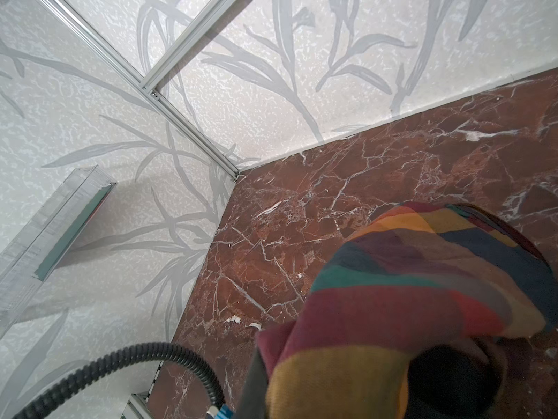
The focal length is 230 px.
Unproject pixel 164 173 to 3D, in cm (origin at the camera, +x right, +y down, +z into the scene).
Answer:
(-37.3, -10.9, 75.0)

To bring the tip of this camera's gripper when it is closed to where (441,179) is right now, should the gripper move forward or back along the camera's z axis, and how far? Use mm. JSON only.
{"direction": "forward", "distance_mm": 328}

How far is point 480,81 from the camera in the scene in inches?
18.97

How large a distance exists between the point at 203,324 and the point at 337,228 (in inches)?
15.89

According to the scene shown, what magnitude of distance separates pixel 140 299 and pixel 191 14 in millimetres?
695

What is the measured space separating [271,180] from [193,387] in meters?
0.534

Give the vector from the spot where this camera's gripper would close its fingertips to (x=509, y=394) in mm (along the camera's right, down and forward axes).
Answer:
(248, 132, 164)

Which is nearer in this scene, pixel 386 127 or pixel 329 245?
pixel 329 245

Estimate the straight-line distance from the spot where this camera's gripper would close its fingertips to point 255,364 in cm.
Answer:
1.9

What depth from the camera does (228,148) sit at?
0.863 meters

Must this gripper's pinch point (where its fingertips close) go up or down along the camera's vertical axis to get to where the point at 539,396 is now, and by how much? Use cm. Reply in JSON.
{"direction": "down", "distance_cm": 12.4}

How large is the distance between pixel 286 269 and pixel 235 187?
0.429 meters

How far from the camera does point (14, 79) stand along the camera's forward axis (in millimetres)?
506

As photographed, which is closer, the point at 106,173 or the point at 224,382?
the point at 224,382

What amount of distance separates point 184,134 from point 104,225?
37.5 centimetres

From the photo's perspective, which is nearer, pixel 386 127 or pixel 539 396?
pixel 539 396

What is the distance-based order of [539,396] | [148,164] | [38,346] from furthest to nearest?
[148,164], [38,346], [539,396]

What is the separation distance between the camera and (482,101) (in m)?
0.453

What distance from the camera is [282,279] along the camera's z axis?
0.516 meters

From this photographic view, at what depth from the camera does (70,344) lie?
1.767 ft

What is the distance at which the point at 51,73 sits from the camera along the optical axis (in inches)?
21.91

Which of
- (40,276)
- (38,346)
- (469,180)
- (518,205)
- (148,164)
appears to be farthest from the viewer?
(148,164)

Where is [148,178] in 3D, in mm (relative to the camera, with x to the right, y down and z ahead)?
(-404, -90, 710)

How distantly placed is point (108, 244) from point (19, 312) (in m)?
0.204

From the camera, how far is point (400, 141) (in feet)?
1.698

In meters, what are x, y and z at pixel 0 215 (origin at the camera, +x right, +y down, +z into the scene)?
(-0.588, 0.011, 0.471)

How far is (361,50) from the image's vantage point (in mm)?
500
